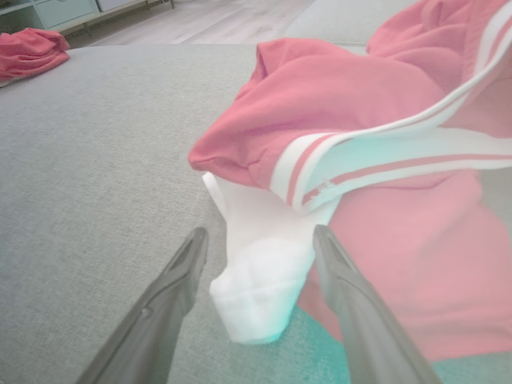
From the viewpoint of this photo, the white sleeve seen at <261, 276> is 0.102 metres away.
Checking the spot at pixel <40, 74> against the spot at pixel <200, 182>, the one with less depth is the spot at pixel <200, 182>.
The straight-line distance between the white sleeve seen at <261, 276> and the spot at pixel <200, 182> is 0.091 metres.
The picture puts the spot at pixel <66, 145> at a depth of 0.223 metres.
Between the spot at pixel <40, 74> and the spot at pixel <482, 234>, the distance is 0.519 metres.
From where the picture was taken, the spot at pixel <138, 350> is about 0.057 metres away.
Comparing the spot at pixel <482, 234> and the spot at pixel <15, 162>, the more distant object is the spot at pixel <15, 162>.
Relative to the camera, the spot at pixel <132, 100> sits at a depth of 0.265 metres.
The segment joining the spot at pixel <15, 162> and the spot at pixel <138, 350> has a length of 0.246 metres.
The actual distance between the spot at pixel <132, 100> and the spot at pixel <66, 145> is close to 0.077 metres.
